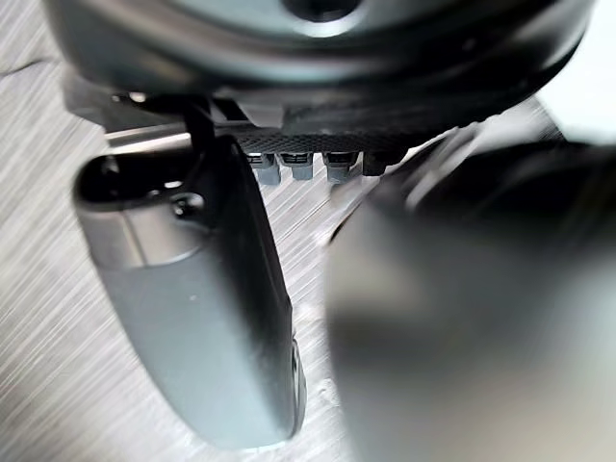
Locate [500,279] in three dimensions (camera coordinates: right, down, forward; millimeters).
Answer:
(67, 16, 105)

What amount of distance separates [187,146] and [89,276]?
36.38 inches

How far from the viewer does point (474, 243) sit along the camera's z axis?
0.401 ft

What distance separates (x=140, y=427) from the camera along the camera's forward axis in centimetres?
88.9

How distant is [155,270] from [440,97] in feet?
0.181

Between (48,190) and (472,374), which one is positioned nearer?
(472,374)

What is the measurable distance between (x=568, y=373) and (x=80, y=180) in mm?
118

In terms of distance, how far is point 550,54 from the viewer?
4.8 centimetres

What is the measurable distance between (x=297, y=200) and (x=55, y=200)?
24.23 inches

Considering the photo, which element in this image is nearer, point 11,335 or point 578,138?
point 578,138

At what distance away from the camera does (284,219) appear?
63.6 cm

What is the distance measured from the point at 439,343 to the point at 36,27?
96.2 centimetres

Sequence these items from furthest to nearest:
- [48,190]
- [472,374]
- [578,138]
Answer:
[48,190] > [578,138] > [472,374]

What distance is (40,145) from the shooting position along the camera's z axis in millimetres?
687

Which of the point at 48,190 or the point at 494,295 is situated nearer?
the point at 494,295

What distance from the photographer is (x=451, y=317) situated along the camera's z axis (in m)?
0.106

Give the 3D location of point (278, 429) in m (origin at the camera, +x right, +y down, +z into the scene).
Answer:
(-0.009, 0.047, 0.071)

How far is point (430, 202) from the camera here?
0.523ft

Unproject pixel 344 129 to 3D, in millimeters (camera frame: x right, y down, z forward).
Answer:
(6, -22, 61)

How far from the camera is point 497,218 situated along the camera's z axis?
12.6 centimetres

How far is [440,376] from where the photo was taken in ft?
0.311

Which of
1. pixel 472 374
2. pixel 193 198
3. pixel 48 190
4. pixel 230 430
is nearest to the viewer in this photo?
pixel 193 198

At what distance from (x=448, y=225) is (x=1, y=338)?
127.4 cm
